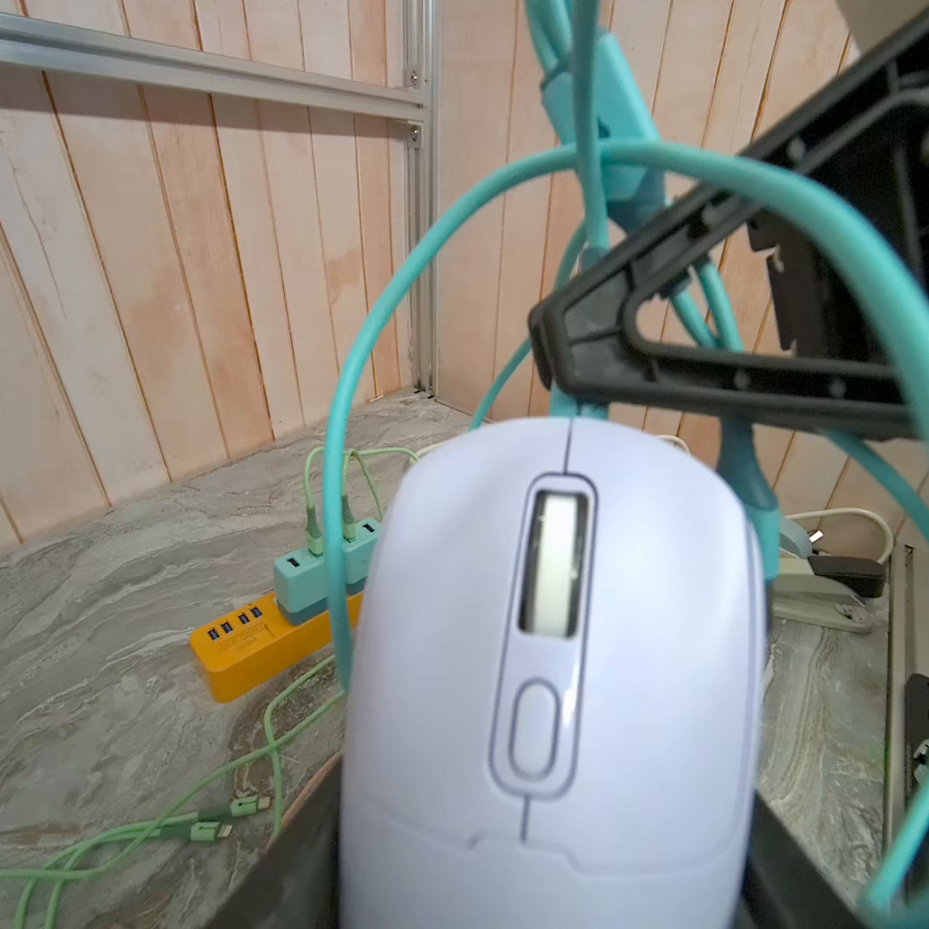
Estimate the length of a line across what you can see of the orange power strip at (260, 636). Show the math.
True size: about 5.4 cm
Endpoints: (245, 605), (279, 672)
Size in pixels = sqrt((279 - 245)^2 + (672 - 605)^2) = 75 px
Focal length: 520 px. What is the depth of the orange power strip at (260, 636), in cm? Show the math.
Depth = focal length * true size / size in pixels = 520 * 5.4 / 75 = 37.4 cm
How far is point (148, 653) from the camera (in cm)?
39.5
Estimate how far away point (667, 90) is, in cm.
56.3
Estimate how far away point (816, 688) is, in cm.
42.1
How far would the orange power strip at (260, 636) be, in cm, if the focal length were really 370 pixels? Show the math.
Depth = focal length * true size / size in pixels = 370 * 5.4 / 75 = 26.6 cm
